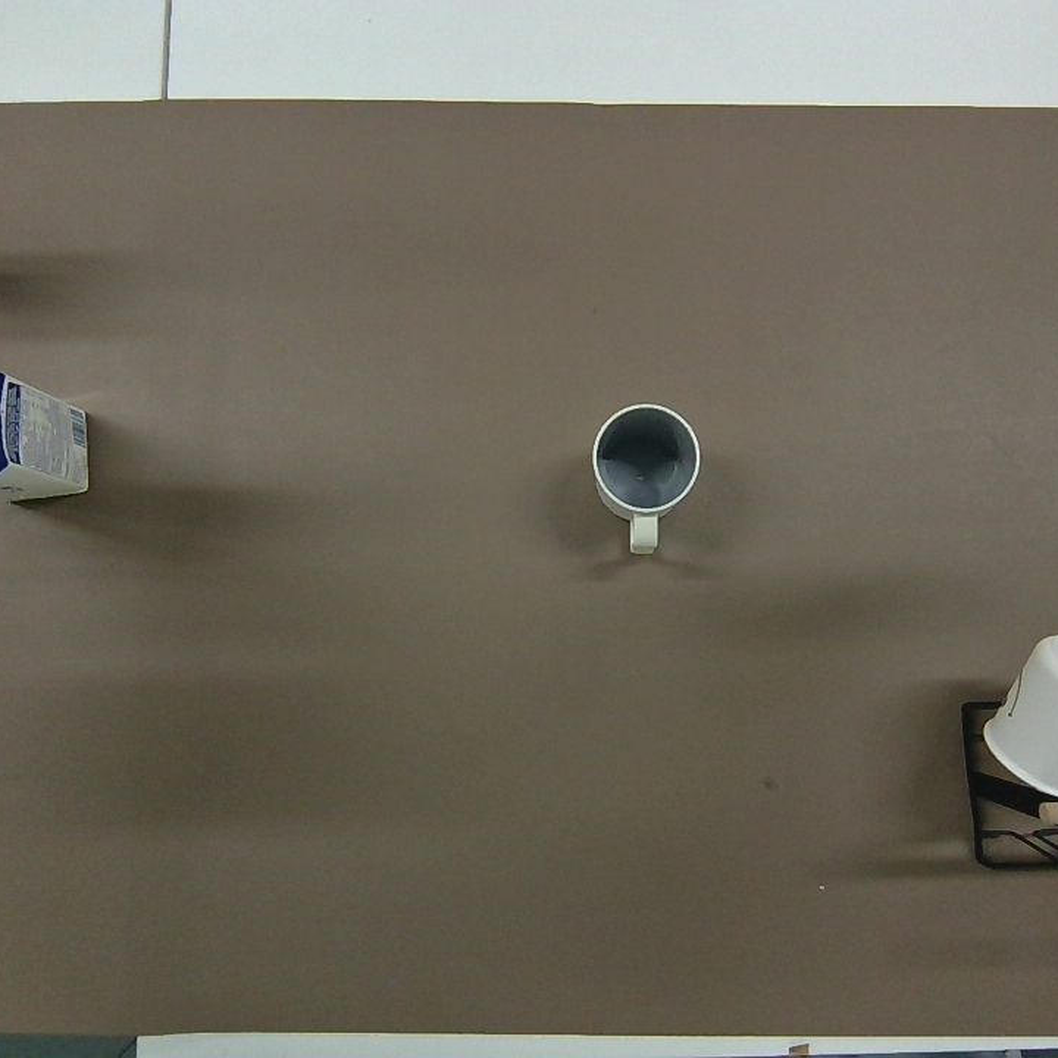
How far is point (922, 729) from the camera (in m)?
0.842
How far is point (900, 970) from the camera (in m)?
0.816
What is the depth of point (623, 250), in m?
0.884
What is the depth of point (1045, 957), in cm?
81.4
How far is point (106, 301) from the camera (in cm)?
88.0
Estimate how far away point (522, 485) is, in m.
0.862
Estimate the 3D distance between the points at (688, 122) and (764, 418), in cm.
27.4
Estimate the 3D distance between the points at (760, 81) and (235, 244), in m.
0.490
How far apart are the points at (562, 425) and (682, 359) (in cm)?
12.0
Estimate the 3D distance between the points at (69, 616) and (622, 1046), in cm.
57.7
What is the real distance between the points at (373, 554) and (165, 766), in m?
0.243
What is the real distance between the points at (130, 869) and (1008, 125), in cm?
98.1
